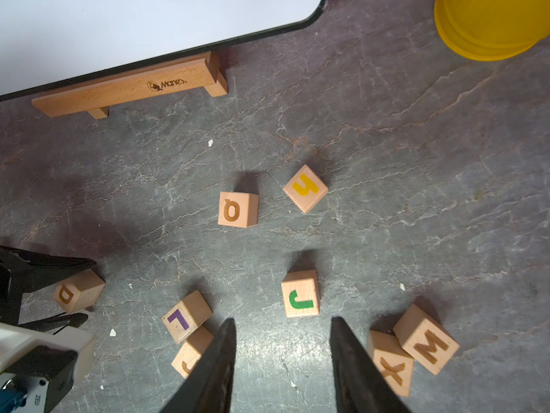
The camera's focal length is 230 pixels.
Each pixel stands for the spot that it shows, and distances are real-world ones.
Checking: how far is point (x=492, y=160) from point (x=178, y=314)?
That's roughly 0.314 meters.
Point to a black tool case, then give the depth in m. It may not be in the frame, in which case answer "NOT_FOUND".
NOT_FOUND
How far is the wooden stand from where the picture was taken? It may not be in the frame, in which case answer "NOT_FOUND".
It's roughly 0.211 meters from the lens.
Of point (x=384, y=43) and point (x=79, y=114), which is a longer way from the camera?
It would be point (x=79, y=114).
